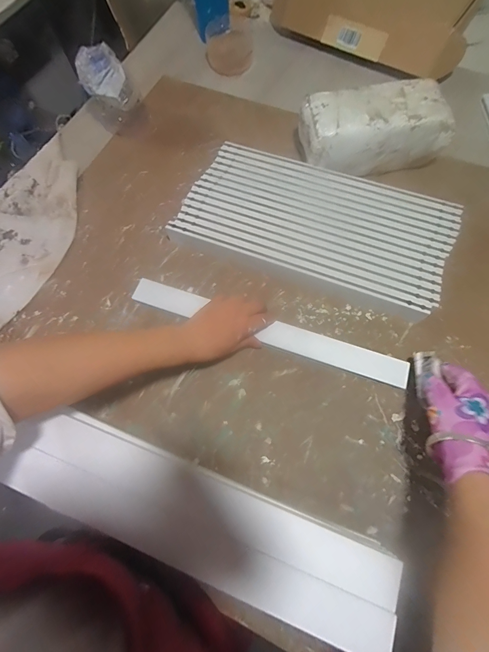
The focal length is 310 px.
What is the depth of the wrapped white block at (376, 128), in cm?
55.8
